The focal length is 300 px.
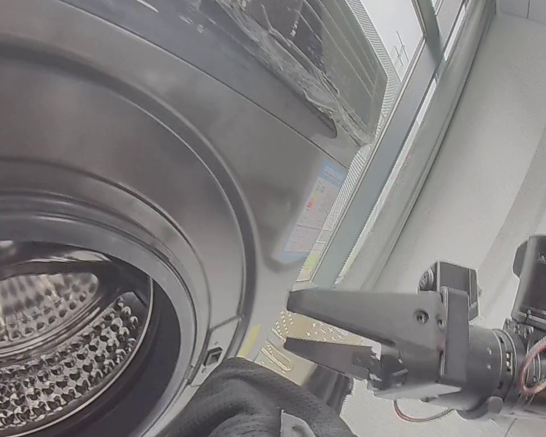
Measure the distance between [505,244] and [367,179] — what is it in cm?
110.2

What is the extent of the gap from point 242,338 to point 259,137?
0.236m

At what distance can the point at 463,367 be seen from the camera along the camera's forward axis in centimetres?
12.5

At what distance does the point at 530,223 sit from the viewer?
1.673 metres

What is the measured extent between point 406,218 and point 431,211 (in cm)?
19.2

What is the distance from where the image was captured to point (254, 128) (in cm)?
20.6

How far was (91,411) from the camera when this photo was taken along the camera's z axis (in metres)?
0.276

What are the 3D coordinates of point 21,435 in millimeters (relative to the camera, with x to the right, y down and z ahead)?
(-296, 239, 217)

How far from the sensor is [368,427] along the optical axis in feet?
3.058

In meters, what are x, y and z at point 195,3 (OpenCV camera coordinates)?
(-0.037, -0.109, 0.130)

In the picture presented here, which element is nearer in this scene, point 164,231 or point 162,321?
point 164,231

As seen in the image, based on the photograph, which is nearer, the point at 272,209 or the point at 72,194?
the point at 72,194

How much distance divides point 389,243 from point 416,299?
2048 millimetres

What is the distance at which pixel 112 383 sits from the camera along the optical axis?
0.300m

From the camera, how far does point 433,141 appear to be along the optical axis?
6.187ft

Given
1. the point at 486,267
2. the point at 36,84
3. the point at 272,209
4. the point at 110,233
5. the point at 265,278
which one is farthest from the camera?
the point at 486,267

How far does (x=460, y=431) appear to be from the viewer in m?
1.017

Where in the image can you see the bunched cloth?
(223, 430)
